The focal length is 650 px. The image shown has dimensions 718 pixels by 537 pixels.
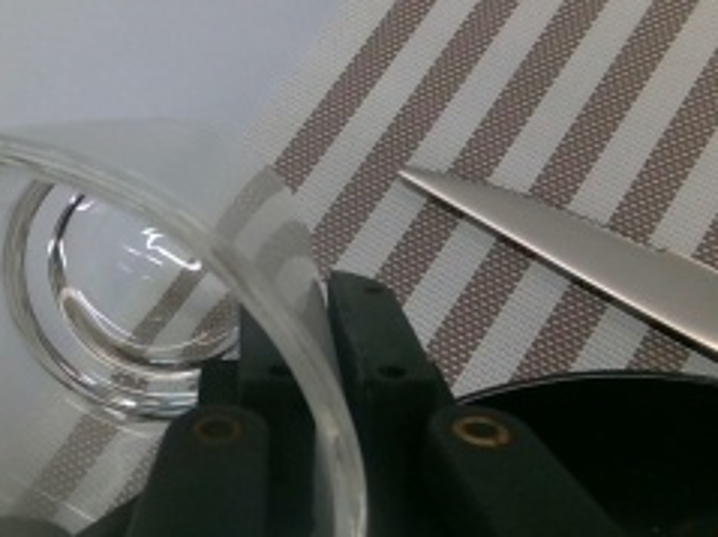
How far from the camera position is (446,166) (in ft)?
0.661

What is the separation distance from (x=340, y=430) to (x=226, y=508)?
25mm

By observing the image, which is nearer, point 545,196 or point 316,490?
point 316,490

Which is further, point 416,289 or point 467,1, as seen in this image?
point 467,1

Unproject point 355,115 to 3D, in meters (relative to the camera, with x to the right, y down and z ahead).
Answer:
(-0.002, -0.048, 0.207)

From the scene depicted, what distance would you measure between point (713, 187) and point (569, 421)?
89 millimetres

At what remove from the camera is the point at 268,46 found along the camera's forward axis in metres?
0.215

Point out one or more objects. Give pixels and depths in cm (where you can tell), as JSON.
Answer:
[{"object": "black plate", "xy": [671, 433], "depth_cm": 15.5}, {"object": "knife", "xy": [653, 292], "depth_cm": 18.8}, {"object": "glass", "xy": [67, 316]}]

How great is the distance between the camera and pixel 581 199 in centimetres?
19.9

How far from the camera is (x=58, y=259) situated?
0.170 m

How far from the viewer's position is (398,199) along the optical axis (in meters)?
0.198

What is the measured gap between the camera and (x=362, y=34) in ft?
0.709

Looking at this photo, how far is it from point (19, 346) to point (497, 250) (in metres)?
0.136

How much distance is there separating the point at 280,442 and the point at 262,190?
0.405ft

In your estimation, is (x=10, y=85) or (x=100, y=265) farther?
(x=10, y=85)

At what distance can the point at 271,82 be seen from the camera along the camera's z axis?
211mm

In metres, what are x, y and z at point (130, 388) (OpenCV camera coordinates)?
(-0.062, 0.033, 0.170)

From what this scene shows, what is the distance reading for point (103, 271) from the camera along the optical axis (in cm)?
17.3
